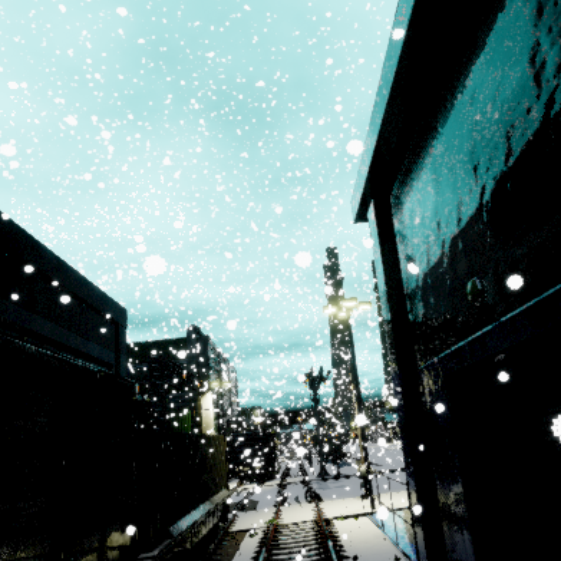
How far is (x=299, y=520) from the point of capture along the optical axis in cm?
1964

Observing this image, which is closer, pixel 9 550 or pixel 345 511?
pixel 9 550

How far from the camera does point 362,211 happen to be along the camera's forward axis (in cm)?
1395

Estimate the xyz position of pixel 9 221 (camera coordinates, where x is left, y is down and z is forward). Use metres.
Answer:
(8.05, -1.67, 14.99)

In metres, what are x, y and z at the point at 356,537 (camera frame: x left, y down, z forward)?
(-2.72, 9.24, 15.46)

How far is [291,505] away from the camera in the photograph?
24.2 metres

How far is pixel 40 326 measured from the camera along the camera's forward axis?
16.4 meters

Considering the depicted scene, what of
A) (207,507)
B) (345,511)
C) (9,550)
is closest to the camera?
(9,550)

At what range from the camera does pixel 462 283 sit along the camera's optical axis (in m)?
8.25

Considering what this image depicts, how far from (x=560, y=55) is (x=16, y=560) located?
806 cm

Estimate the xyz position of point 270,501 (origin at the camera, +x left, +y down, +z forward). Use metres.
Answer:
(0.63, 14.12, 28.20)

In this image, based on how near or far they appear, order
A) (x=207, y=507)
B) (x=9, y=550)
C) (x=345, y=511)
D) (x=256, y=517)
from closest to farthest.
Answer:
(x=9, y=550) → (x=207, y=507) → (x=345, y=511) → (x=256, y=517)

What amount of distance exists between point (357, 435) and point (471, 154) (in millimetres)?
20266

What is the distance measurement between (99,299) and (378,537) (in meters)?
15.1

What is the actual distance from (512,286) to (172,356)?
4528 cm

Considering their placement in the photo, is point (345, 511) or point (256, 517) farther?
point (256, 517)

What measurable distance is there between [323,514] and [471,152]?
59.7ft

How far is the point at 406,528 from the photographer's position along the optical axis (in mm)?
15512

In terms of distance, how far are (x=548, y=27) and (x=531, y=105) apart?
823mm

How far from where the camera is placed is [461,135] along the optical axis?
26.2ft

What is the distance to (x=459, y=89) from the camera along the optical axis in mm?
7955

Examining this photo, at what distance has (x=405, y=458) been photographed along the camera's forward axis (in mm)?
11467
